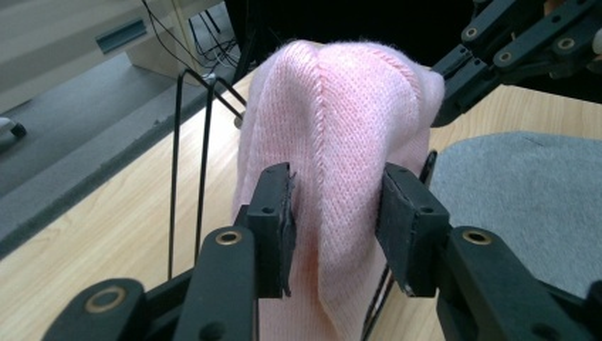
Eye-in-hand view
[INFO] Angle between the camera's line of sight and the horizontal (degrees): 47°
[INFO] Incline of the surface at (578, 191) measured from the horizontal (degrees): 0°
